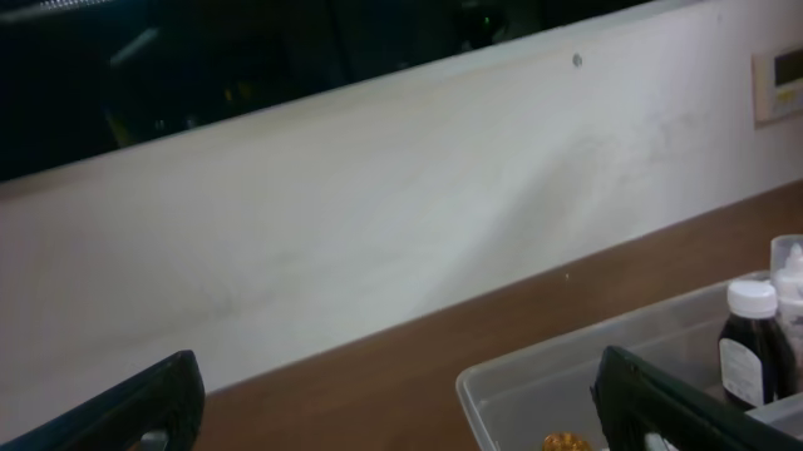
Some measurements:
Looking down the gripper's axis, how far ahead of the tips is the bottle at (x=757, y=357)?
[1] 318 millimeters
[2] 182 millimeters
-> [2]
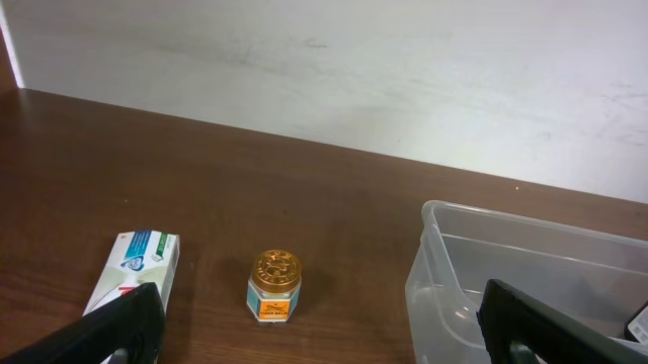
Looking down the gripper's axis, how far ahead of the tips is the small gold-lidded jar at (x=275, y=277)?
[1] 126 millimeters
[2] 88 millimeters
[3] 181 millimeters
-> [1]
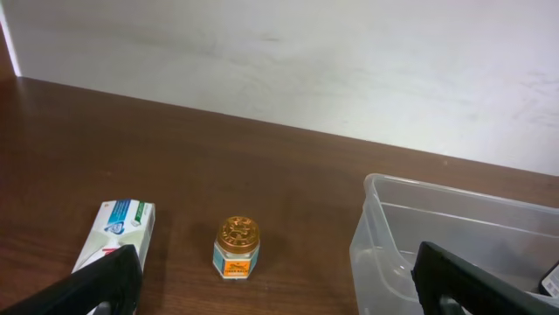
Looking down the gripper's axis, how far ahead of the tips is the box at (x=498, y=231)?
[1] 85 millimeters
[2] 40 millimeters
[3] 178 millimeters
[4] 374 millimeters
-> [3]
